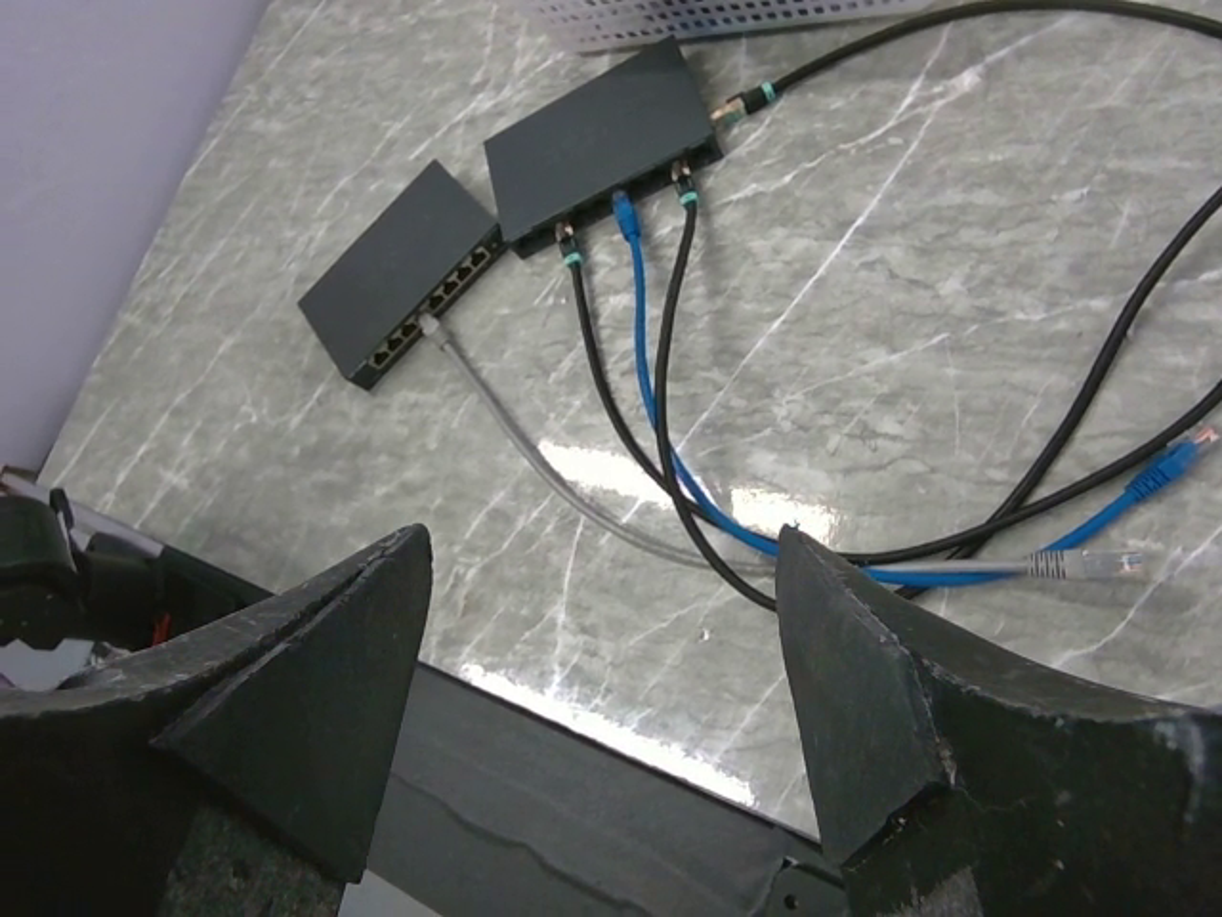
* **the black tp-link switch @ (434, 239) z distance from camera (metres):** 0.550
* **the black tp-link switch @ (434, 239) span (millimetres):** 156
